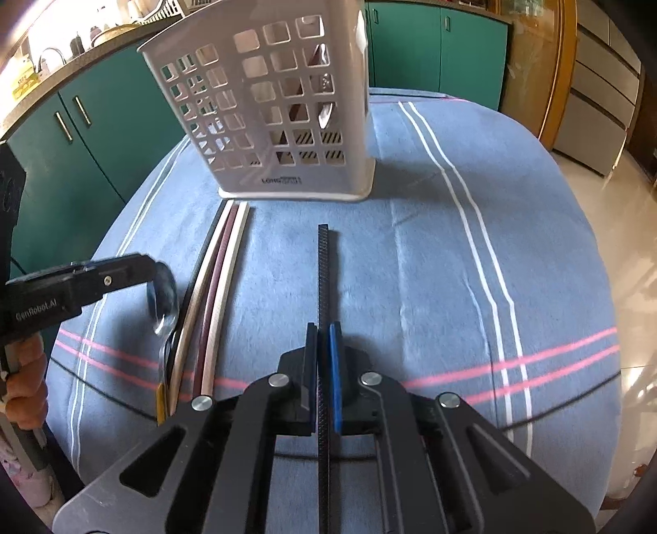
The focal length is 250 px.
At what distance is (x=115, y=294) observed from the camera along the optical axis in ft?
0.53

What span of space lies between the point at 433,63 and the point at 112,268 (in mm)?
1714

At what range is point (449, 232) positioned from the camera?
155mm

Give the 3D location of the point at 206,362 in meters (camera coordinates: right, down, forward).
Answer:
(-0.067, 0.054, 0.125)

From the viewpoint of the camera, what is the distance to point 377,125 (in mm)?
242

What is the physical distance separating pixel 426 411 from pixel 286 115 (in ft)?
0.52

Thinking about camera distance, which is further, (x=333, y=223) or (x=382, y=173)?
(x=382, y=173)

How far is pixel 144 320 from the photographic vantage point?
14.6cm

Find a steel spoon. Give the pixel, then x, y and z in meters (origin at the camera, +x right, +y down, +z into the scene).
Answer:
(166, 324), at (-0.105, 0.038, 0.142)

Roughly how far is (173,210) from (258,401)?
0.706 feet

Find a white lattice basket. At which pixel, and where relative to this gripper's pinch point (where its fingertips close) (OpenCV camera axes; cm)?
[279,102], offset (-2.7, -13.1, -0.7)

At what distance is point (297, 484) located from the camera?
3.39 inches

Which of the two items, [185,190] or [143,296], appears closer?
[143,296]

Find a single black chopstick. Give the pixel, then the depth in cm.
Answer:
[324, 267], 15.1 cm

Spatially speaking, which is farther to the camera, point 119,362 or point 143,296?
point 143,296

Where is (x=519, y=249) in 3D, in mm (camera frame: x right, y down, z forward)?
(136, -12, 139)

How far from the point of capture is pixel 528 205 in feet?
0.52

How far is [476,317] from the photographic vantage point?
121 mm

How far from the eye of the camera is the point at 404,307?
5.21 inches

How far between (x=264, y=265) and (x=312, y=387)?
98 millimetres
